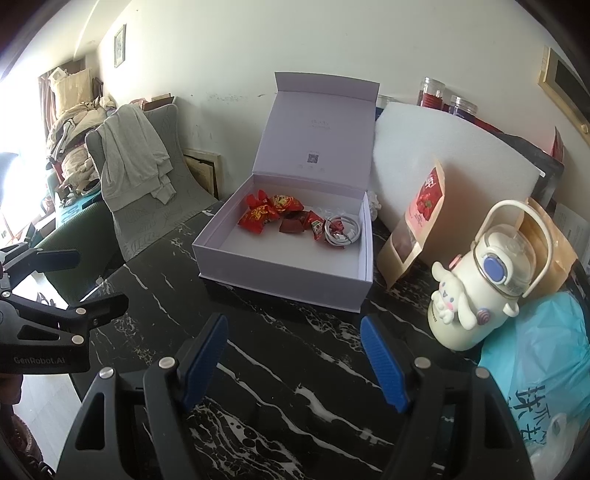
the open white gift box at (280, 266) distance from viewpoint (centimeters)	25.0
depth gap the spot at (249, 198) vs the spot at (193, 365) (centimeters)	31.0
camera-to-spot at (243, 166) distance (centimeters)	85.9
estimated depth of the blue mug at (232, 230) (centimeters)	Not in view.
